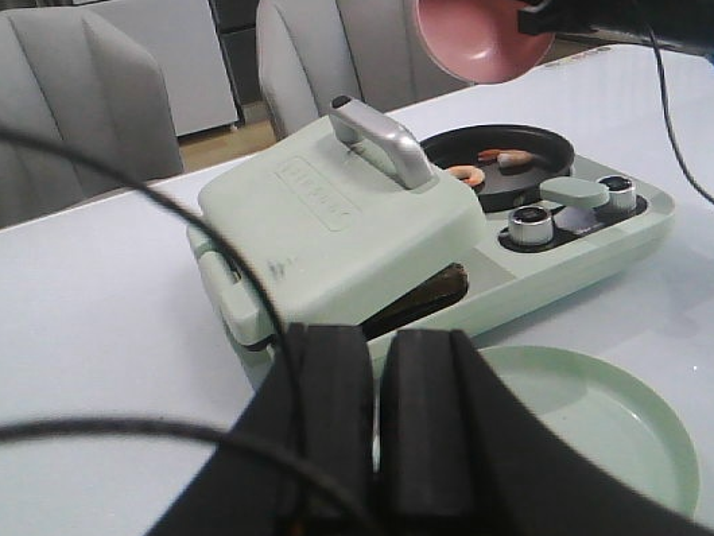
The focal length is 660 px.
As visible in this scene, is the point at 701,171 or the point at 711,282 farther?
the point at 701,171

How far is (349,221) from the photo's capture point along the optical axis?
0.466 meters

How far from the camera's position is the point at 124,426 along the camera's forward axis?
26.9 centimetres

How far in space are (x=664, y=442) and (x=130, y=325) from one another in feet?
1.481

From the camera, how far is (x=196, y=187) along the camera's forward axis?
86.8 cm

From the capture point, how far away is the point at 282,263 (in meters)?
0.460

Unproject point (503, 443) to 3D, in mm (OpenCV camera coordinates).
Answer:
(17, 21, 79)

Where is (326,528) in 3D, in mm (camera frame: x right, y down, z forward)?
(-3, 29, 77)

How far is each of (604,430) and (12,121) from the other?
1.540 meters

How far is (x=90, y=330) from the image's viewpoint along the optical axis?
24.47 inches

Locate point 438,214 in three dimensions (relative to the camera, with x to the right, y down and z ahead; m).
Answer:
(0.054, -0.035, 0.434)

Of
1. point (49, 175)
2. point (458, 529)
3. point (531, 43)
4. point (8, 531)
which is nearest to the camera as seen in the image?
point (458, 529)

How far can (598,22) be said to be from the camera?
506 millimetres

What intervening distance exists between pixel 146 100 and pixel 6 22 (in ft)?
1.143

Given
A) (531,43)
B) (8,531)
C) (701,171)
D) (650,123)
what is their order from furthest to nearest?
(650,123)
(701,171)
(531,43)
(8,531)

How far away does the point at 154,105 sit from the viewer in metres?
1.639

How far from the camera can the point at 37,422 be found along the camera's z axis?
0.309 m

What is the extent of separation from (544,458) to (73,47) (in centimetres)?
175.6

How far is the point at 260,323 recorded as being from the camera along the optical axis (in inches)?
17.70

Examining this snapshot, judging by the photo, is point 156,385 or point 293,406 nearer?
point 293,406

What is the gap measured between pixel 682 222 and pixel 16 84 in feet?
4.915

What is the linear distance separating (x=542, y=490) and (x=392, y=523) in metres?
0.020

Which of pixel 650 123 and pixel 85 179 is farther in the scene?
pixel 85 179
